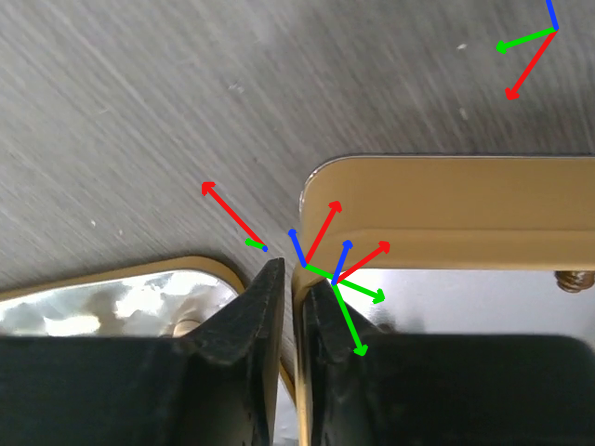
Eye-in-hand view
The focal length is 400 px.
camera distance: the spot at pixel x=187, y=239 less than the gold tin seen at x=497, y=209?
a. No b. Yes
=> a
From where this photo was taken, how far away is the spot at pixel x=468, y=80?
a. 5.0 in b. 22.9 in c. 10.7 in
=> a
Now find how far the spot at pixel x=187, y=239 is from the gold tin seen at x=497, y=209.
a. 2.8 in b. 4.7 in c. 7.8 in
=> b
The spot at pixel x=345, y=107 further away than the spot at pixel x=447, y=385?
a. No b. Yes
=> b
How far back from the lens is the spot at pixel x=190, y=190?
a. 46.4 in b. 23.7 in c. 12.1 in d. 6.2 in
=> d
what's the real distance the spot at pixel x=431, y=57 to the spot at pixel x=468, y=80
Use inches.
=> 0.6 in
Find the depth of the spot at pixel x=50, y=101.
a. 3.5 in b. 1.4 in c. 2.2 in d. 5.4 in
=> d
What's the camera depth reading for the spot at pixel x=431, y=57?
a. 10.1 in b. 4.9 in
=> b
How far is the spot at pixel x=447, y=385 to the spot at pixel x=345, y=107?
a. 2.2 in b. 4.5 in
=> b
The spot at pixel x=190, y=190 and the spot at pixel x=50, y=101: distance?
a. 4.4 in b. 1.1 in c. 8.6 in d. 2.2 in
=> d
